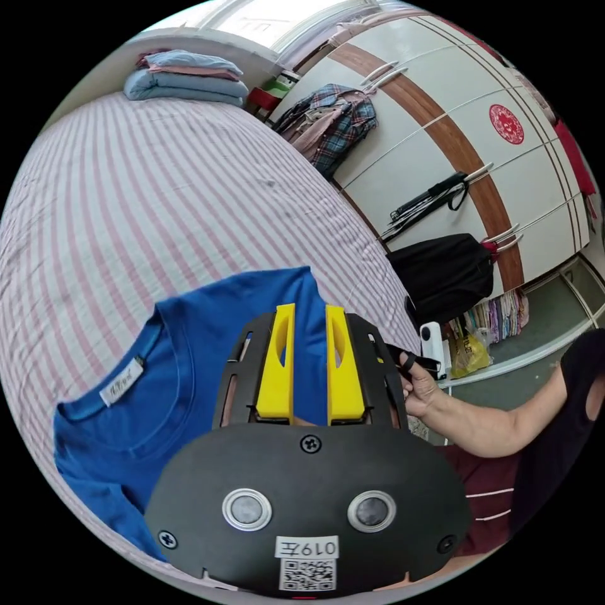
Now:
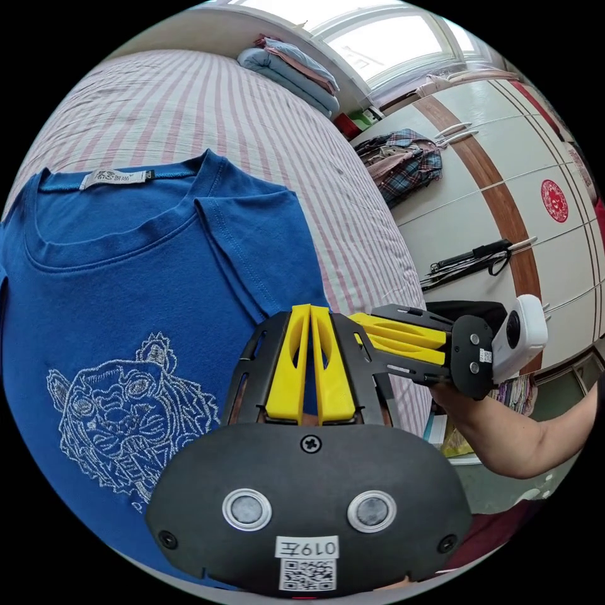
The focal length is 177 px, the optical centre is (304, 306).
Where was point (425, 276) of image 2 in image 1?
[387, 227]
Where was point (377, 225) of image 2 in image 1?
[324, 223]
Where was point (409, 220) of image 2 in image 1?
[355, 177]
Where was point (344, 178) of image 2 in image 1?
[277, 188]
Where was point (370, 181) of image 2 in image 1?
[304, 164]
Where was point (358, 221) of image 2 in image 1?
[304, 240]
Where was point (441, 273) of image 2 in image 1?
[402, 219]
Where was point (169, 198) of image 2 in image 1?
[167, 366]
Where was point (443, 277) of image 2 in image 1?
[405, 223]
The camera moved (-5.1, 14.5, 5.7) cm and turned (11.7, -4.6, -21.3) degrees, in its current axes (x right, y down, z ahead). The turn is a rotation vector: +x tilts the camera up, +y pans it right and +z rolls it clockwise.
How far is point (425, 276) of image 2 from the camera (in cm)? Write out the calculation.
Match in image 1: (387, 227)
Lens distortion: too large to triangulate
Depth by eye ≈ 115.5 cm
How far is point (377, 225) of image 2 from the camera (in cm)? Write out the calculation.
Match in image 1: (324, 223)
Lens distortion: too large to triangulate
Depth by eye ≈ 48.2 cm
